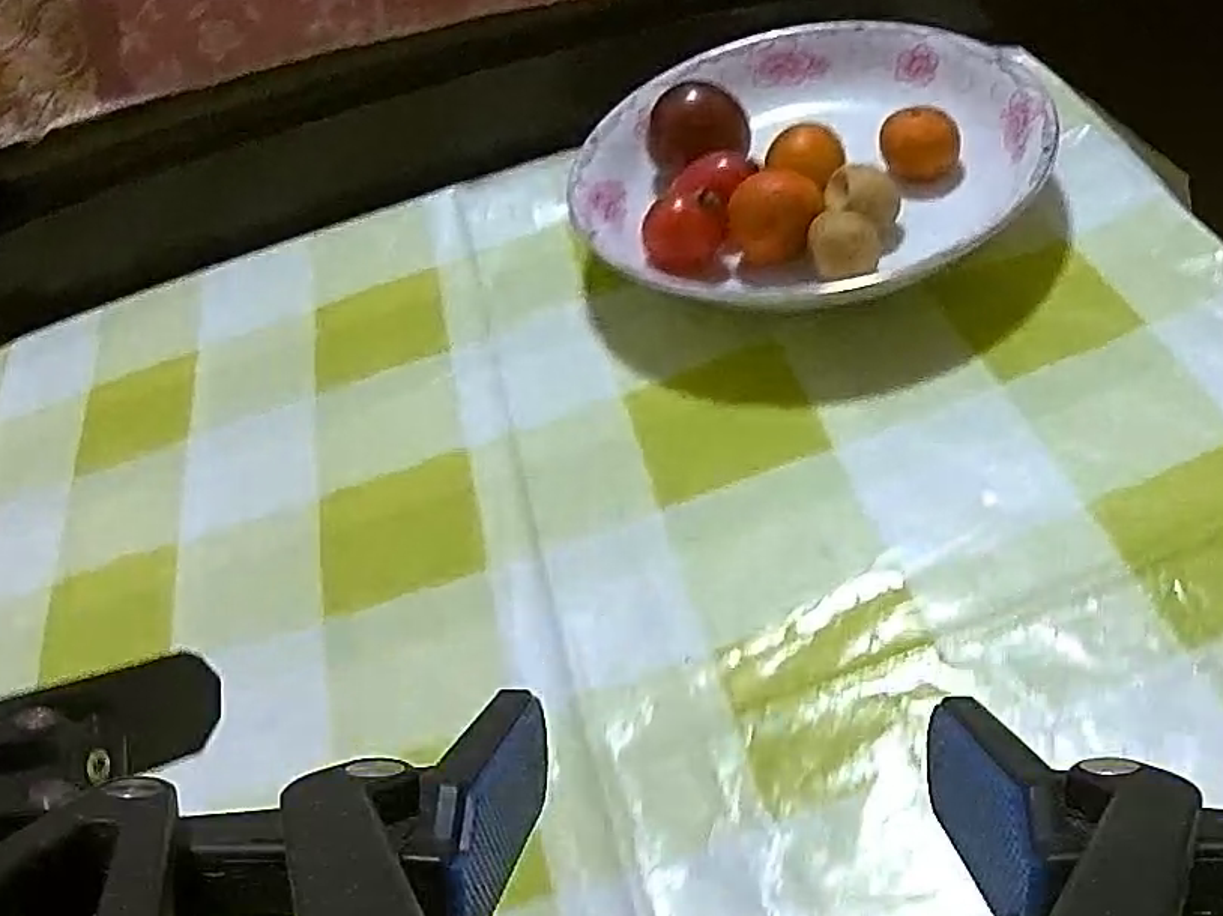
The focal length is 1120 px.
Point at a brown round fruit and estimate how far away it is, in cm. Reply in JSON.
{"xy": [697, 119], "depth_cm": 41.7}
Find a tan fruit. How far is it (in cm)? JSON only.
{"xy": [855, 186], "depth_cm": 38.3}
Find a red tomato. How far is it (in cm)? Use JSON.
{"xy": [679, 227], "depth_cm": 38.3}
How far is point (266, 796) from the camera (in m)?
0.279
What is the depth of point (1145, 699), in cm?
25.7
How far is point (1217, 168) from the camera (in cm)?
55.3
